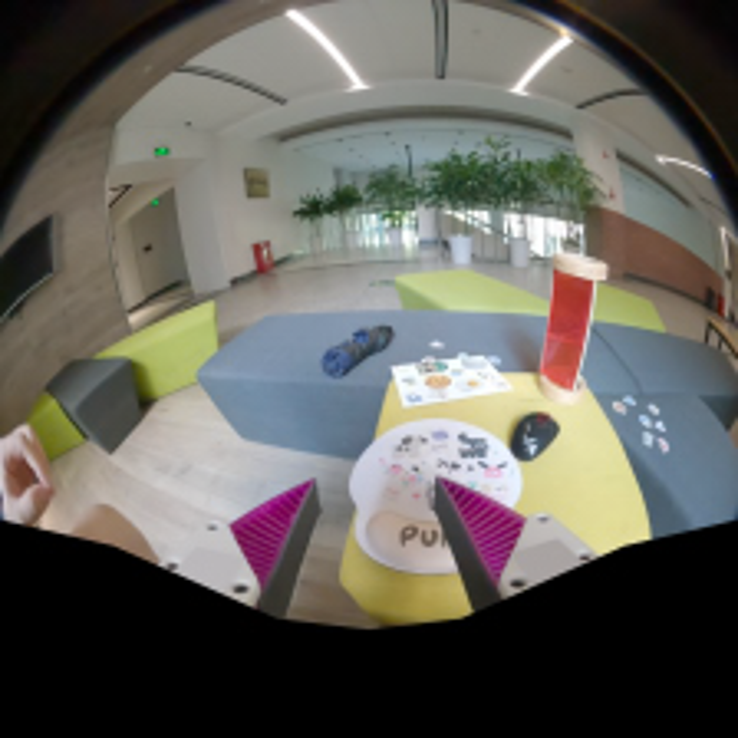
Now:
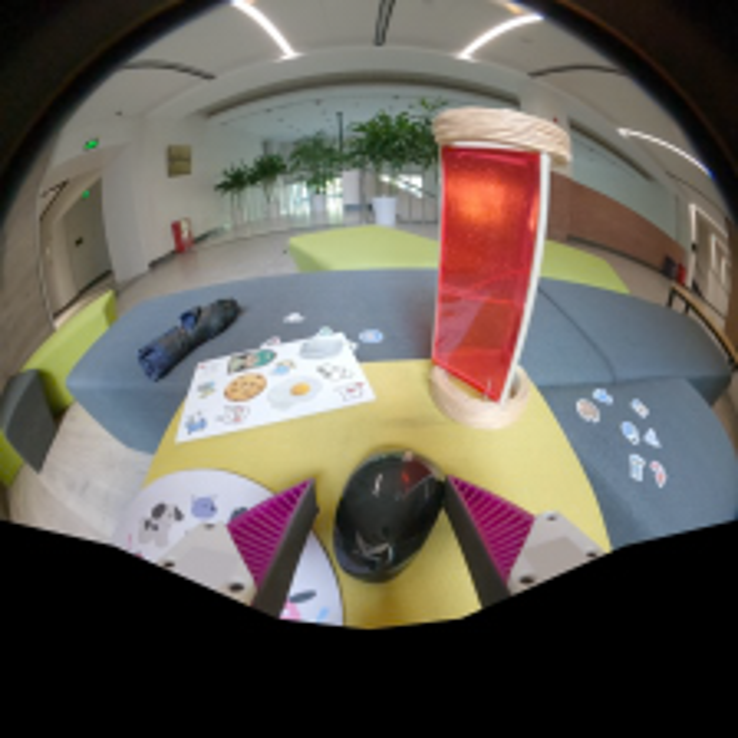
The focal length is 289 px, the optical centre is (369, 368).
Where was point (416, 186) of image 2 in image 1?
[485, 222]
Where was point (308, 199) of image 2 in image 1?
[383, 232]
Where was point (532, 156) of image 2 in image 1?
[591, 282]
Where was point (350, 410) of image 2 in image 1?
[502, 394]
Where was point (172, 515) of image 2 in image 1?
[419, 441]
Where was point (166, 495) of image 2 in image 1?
[410, 432]
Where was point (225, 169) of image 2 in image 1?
[302, 196]
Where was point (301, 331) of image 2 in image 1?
[446, 353]
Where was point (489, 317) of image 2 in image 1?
[570, 349]
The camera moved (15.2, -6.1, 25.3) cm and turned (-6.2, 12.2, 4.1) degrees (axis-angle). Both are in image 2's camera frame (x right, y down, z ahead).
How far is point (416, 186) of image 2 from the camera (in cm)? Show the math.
Same point in image 1: (485, 222)
Lens distortion: too large to triangulate
Estimated depth: about 399.7 cm
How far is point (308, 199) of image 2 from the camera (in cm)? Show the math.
Same point in image 1: (383, 232)
Lens distortion: too large to triangulate
Estimated depth: about 516.6 cm
